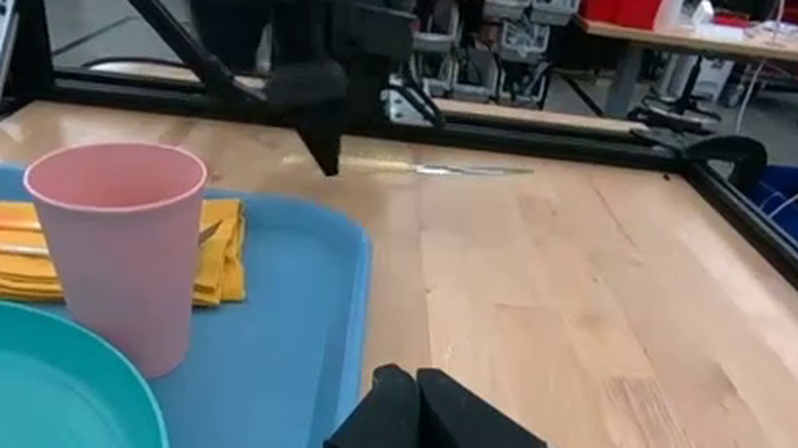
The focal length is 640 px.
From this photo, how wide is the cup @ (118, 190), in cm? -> 6.9 cm
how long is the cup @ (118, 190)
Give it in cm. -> 10.2 cm
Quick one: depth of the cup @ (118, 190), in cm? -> 34.6 cm
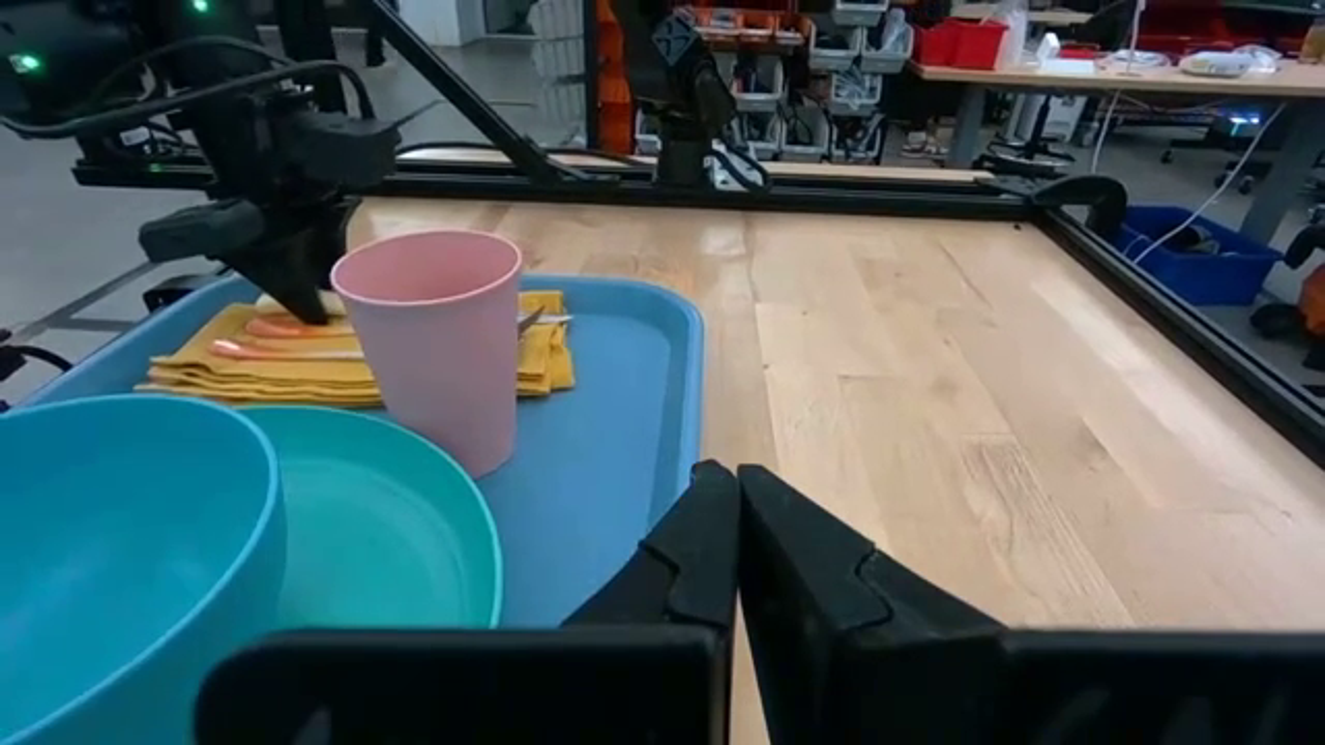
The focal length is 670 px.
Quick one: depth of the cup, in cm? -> 30.5 cm
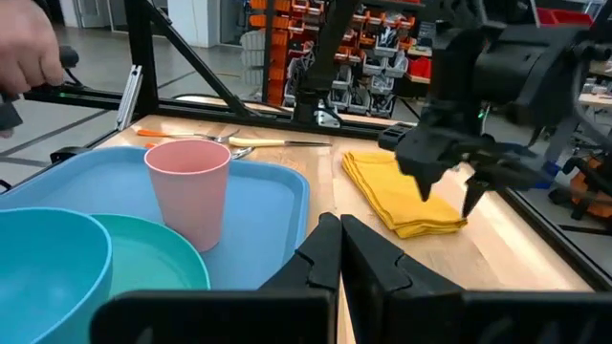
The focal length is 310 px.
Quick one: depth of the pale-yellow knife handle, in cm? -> 62.1 cm
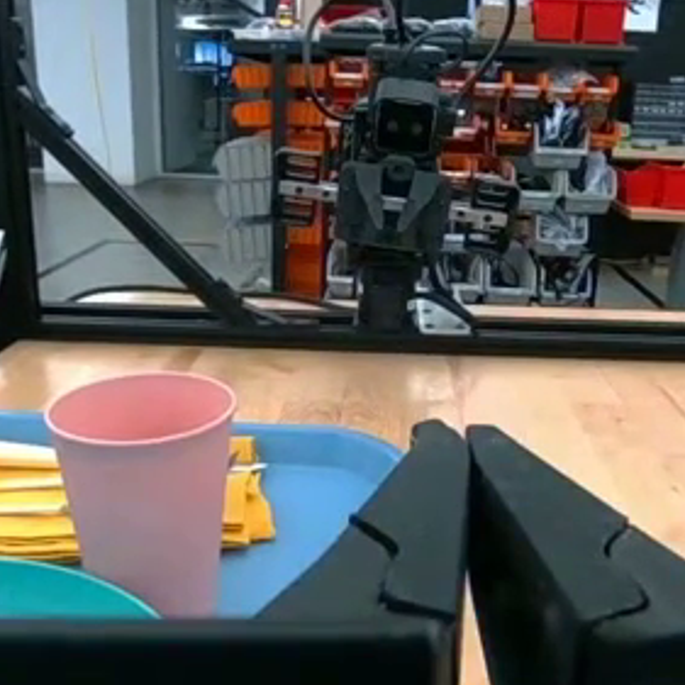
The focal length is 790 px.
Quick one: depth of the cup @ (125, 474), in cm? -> 33.1 cm
